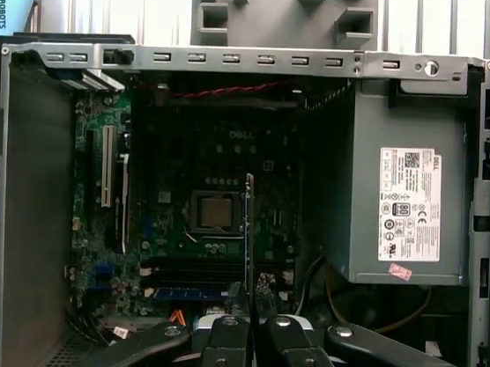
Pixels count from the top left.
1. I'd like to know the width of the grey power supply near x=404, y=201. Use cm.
roughly 13.7cm
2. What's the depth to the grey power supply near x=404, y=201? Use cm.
roughly 23.7cm
